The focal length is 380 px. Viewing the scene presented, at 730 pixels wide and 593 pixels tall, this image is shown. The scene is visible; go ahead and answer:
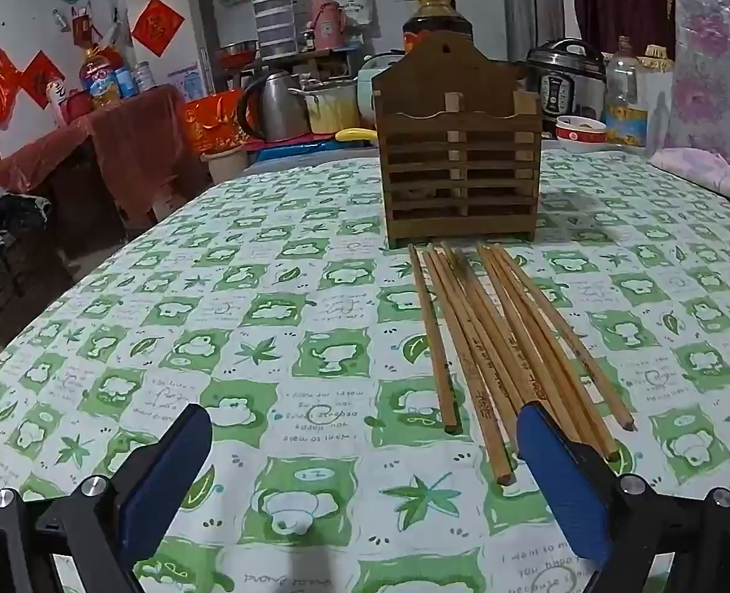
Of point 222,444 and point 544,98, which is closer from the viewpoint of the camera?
point 222,444

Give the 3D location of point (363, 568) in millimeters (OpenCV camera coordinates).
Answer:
(-1, 96, 108)

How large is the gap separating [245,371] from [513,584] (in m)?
0.175

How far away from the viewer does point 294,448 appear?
0.521 feet

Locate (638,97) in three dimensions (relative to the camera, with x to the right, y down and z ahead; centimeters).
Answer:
(62.4, -46.0, 60.1)

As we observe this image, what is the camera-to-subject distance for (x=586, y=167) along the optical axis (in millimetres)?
550

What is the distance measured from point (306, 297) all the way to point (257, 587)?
0.200 meters

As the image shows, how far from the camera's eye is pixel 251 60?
6.001ft

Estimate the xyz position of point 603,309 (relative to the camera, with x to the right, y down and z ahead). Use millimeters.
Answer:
(167, 9, 226)

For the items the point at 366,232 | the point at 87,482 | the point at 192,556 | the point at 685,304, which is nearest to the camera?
the point at 87,482

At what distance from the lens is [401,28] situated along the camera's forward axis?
199.4 centimetres

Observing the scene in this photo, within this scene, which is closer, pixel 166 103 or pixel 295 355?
pixel 295 355

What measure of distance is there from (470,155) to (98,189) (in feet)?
6.178

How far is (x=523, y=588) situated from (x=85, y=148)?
1.881 m

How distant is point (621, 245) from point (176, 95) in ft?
7.552

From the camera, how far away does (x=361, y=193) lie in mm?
481

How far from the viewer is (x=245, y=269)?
32.4cm

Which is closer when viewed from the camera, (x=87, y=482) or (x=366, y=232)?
(x=87, y=482)

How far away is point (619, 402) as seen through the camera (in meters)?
0.152

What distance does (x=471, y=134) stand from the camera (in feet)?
0.939

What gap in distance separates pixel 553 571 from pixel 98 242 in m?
2.477

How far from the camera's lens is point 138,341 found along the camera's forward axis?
0.239 m

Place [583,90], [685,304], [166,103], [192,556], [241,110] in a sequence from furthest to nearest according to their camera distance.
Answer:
[166,103] → [241,110] → [583,90] → [685,304] → [192,556]
